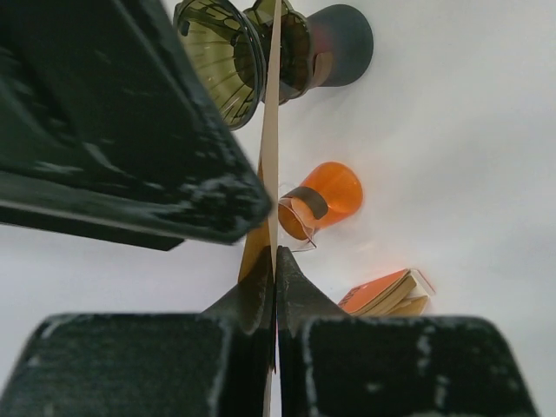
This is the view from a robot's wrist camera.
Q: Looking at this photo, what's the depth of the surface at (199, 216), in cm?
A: 6.1 cm
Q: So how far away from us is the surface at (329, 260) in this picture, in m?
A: 0.602 m
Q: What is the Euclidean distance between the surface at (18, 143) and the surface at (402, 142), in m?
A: 0.419 m
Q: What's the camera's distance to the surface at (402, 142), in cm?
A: 41.7 cm
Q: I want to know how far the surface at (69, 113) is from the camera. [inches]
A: 2.1 in
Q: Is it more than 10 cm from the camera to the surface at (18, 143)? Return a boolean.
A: false
